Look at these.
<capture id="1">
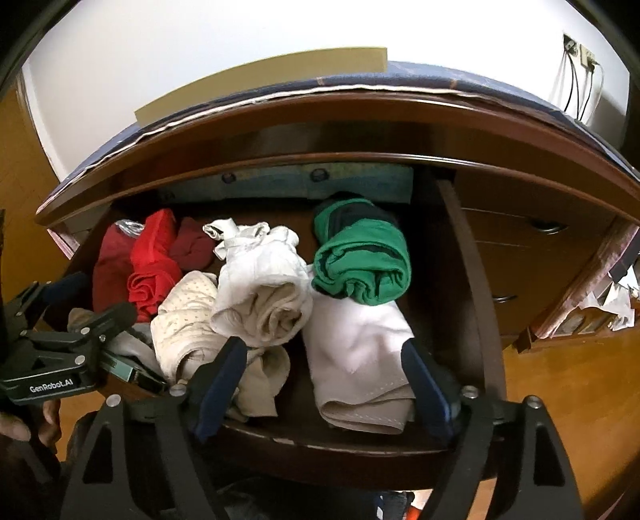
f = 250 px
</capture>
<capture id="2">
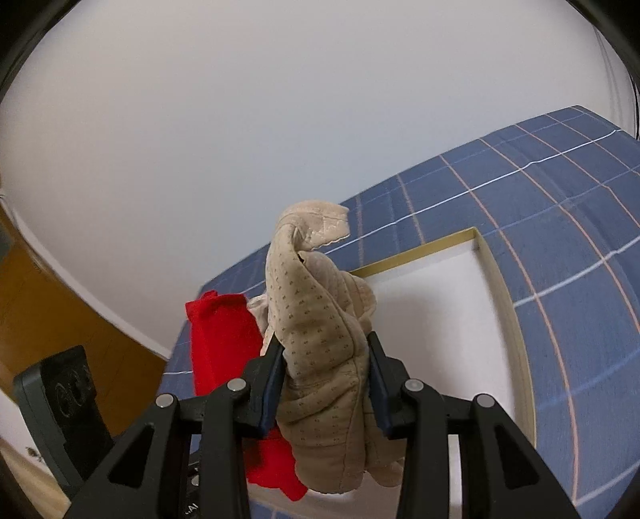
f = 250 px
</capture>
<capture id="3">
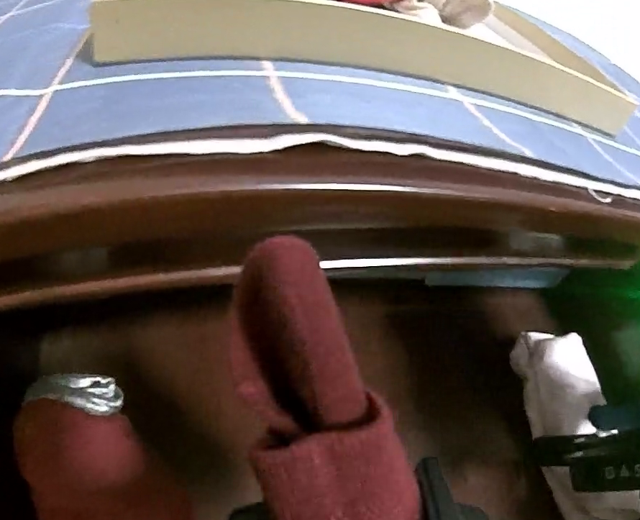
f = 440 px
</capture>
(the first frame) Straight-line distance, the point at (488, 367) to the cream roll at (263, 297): 121 mm.
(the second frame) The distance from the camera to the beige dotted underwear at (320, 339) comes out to 86 mm.
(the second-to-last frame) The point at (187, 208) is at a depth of 462 mm.
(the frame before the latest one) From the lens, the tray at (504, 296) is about 139 mm away.
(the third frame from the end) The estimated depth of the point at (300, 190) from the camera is 248 mm.
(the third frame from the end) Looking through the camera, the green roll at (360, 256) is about 148 mm away.
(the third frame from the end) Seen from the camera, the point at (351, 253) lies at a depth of 149 mm.
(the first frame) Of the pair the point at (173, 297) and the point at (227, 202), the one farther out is the point at (227, 202).
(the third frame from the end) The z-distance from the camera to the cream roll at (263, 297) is 133 mm.
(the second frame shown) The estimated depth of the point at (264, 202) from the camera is 446 mm.
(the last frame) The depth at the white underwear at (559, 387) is 226 mm.
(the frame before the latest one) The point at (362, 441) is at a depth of 82 mm.
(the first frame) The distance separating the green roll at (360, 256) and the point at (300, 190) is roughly 135 mm.
